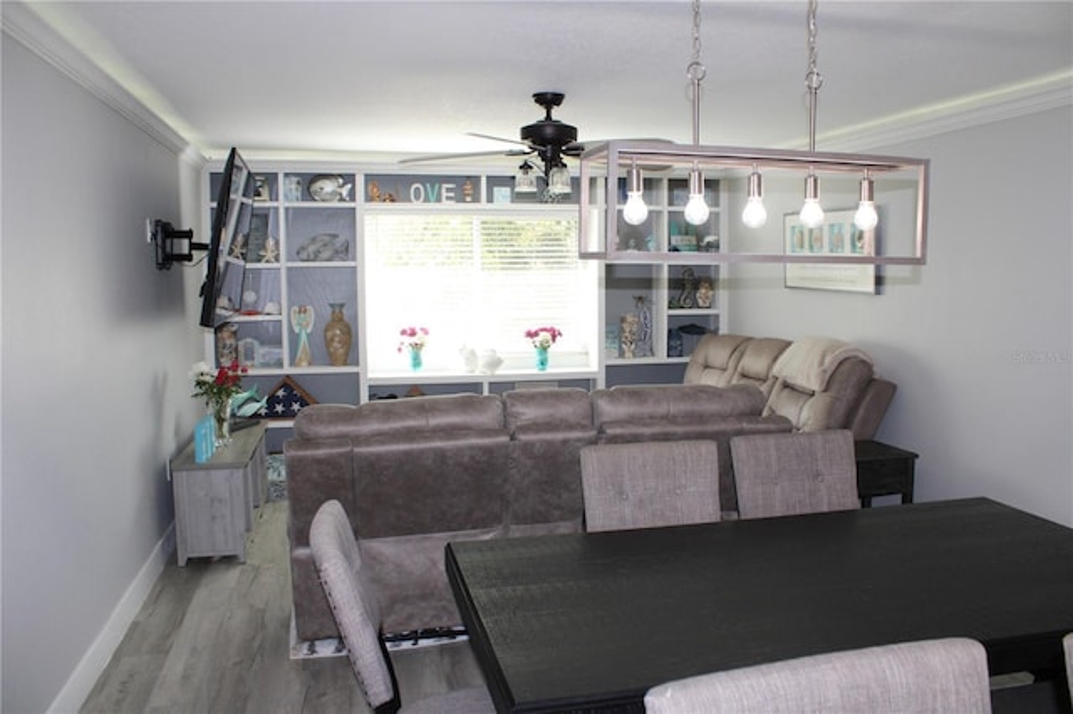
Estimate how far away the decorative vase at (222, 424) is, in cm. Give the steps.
Edge pixels: (222, 399), (219, 446)
Physical size ≈ 27.5 cm
Size in the image = sqrt((222 - 219)^2 + (446 - 399)^2) = 47 px
Focal length ≈ 840 px
Depth = focal length * physical size / size in the image = 840 * 27.5 / 47 = 491.5 cm
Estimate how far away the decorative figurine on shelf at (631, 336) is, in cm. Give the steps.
Edge pixels: (630, 312), (628, 358)
Physical size ≈ 38.8 cm
Size in the image = sqrt((630 - 628)^2 + (358 - 312)^2) = 46 px
Depth = focal length * physical size / size in the image = 840 * 38.8 / 46 = 708.5 cm
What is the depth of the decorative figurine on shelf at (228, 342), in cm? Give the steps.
Edge pixels: (226, 323), (226, 366)
Physical size ≈ 32.3 cm
Size in the image = 366 - 323 = 43 px
Depth = focal length * physical size / size in the image = 840 * 32.3 / 43 = 631.0 cm
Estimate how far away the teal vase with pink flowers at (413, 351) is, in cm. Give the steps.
Edge pixels: (421, 326), (412, 371)
Physical size ≈ 36.4 cm
Size in the image = sqrt((421 - 412)^2 + (371 - 326)^2) = 46 px
Depth = focal length * physical size / size in the image = 840 * 36.4 / 46 = 664.7 cm
